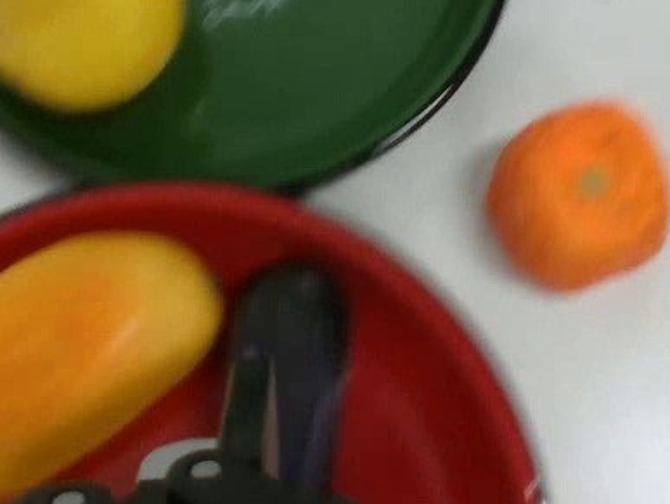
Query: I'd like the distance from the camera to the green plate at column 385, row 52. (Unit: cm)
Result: 37.3
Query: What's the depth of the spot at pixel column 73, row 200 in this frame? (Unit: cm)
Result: 33.4
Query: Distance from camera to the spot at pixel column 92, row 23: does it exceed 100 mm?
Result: Yes
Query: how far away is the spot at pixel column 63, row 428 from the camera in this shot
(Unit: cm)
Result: 31.1
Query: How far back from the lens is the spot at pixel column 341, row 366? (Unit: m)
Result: 0.334
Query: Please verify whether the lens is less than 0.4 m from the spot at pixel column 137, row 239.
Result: Yes
